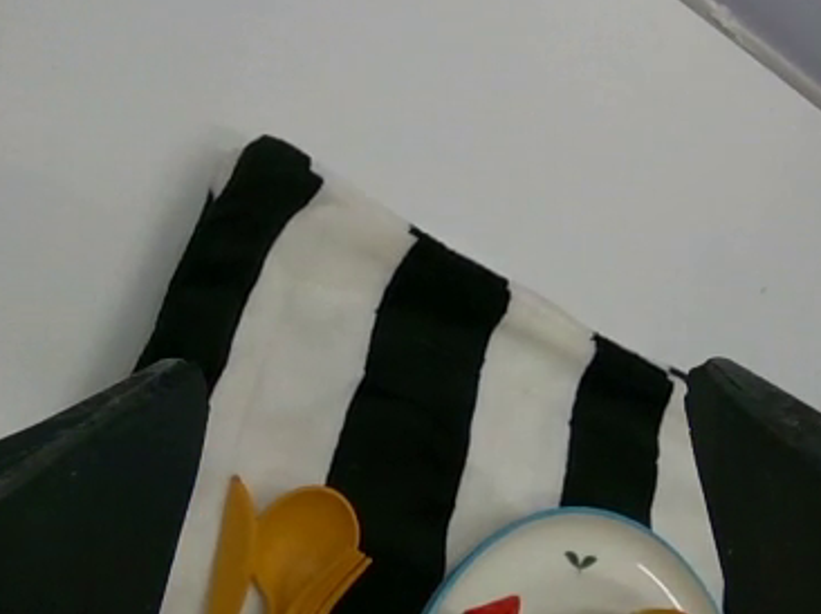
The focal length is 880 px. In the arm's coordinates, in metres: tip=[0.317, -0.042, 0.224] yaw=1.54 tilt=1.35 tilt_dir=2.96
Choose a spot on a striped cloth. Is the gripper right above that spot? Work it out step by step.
Striped cloth: pixel (380, 368)
Going straight down, the gripper lands at: (127, 525)
Offset right in the picture ≈ 0.096 m
Offset up in the picture ≈ 0.075 m
Picture right, in the arm's axes = (cos(yaw), sin(yaw)) = (cos(1.54), sin(1.54)) = (0.031, 1.000)
Picture up, in the arm's axes = (-sin(yaw), cos(yaw)) = (-1.000, 0.031)
Move = offset right × picture right + offset up × picture up = 0.096 × (0.031, 1.000) + 0.075 × (-1.000, 0.031) = (-0.072, 0.098) m
New position = tip + move = (0.317, -0.042) + (-0.072, 0.098) = (0.245, 0.056) m
Distance to move = √((-0.072)² + 0.098²) = 0.122 m
Lined up (within 0.02 m)? 0.122 ≥ 0.02, so no
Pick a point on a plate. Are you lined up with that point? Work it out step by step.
Plate: pixel (579, 565)
Going straight down, the gripper lands at: (127, 525)
Offset right in the picture ≈ 0.204 m
Offset up in the picture ≈ -0.002 m
Picture right, in the arm's axes = (cos(yaw), sin(yaw)) = (cos(1.54), sin(1.54)) = (0.031, 1.000)
Picture up, in the arm's axes = (-sin(yaw), cos(yaw)) = (-1.000, 0.031)
Move = offset right × picture right + offset up × picture up = 0.204 × (0.031, 1.000) + (-0.002) × (-1.000, 0.031) = (0.008, 0.204) m
New position = tip + move = (0.317, -0.042) + (0.008, 0.204) = (0.325, 0.162) m
Distance to move = √(0.008² + 0.204²) = 0.204 m
Lined up (within 0.02 m)? 0.204 ≥ 0.02, so no
